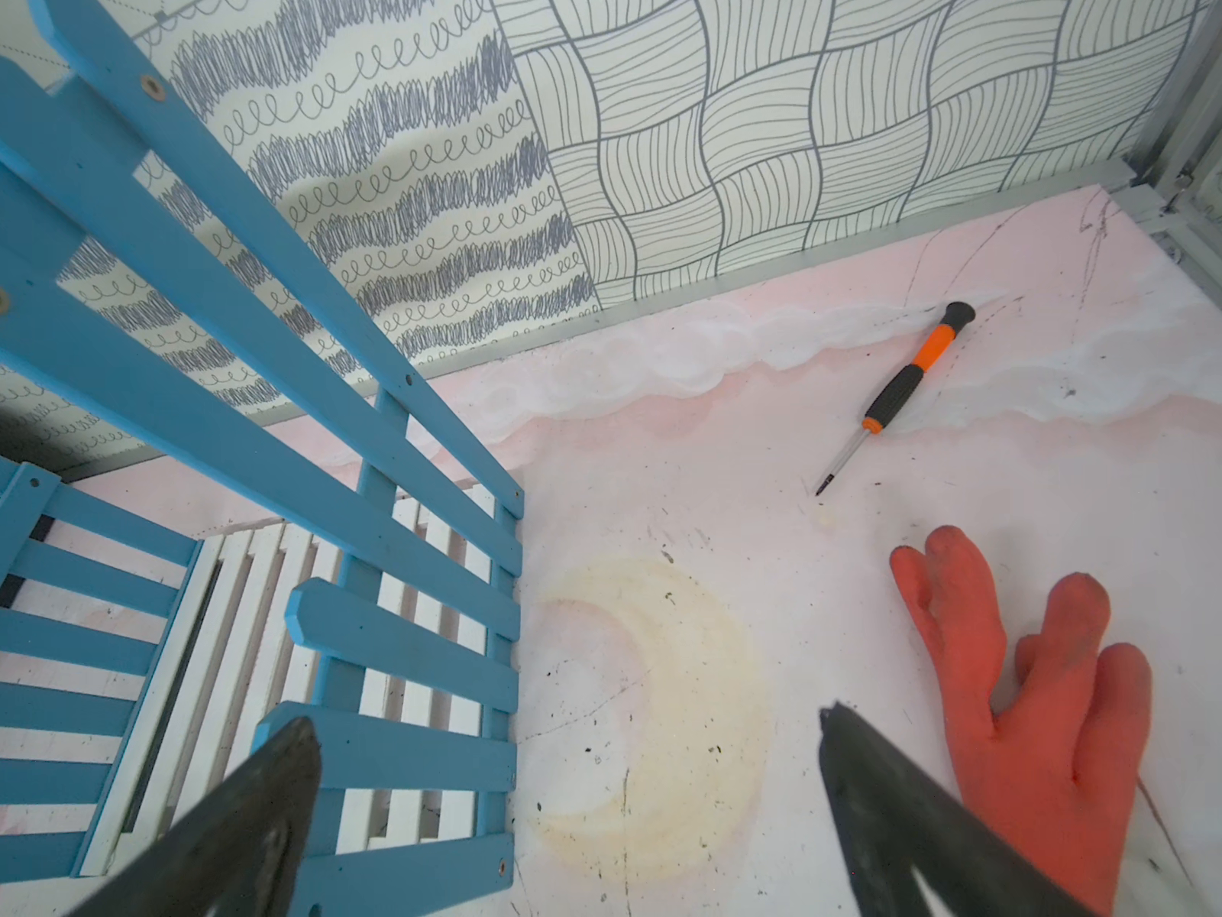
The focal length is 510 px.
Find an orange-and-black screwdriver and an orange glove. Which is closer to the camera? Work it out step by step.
Orange-and-black screwdriver: pixel (898, 390), depth ≈ 30.0 cm
Orange glove: pixel (1045, 762), depth ≈ 19.4 cm
Comparison: 19.4 < 30.0
Answer: orange glove
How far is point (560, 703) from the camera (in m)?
0.292
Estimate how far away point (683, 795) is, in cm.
25.1
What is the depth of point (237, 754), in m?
0.323
